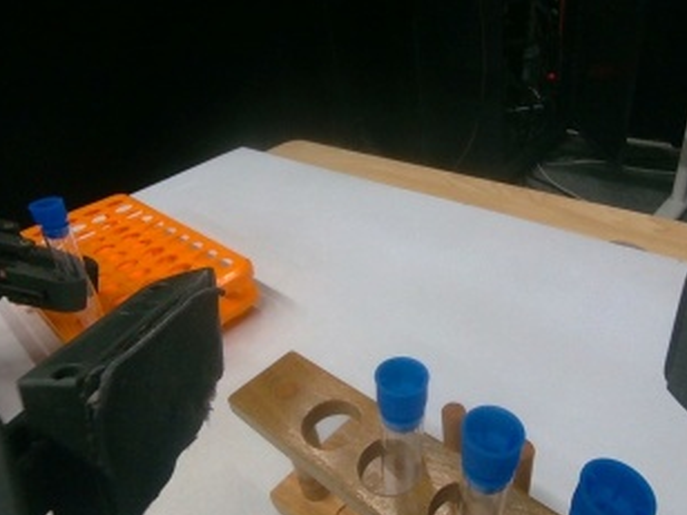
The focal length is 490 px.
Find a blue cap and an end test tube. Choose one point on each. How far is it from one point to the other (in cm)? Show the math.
Blue cap: at (491, 429), depth ≈ 12.9 cm
End test tube: at (400, 373), depth ≈ 14.8 cm
Difference across the image ≈ 2.6 cm
Depth difference = 14.8 - 12.9 = 1.9 cm
Total distance = √(difference across the image² + depth difference²) = √(2.6² + 1.9²) = 3.2 cm
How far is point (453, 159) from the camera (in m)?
1.725
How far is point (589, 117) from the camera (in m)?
1.887
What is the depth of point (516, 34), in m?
1.902
